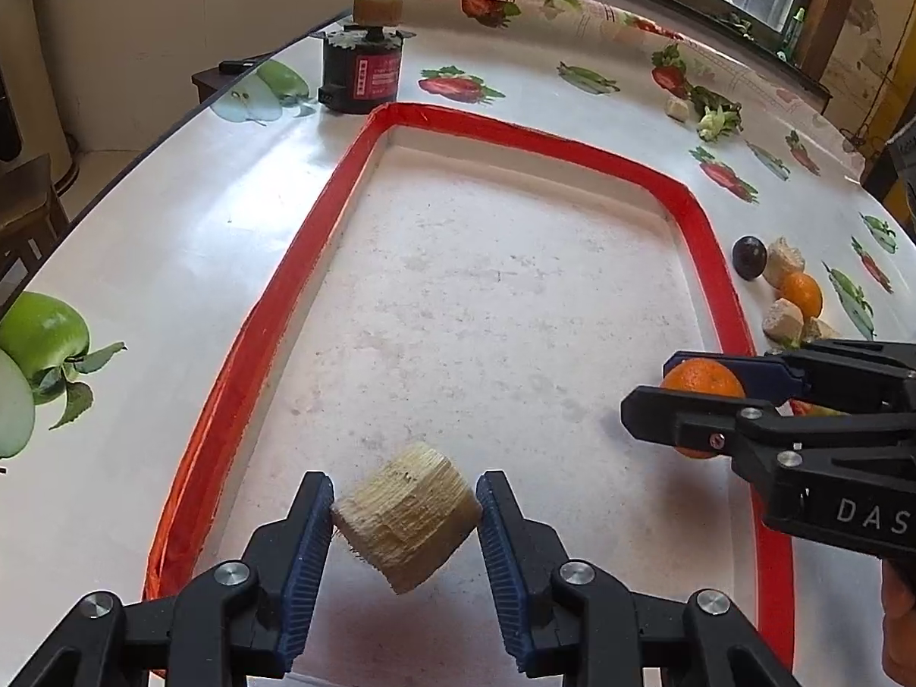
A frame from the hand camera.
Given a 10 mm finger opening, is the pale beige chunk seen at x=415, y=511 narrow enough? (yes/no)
no
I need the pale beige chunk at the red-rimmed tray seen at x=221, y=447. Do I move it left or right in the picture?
left
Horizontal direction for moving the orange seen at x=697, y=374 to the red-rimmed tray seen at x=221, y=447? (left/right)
left
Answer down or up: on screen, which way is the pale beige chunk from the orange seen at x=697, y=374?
down
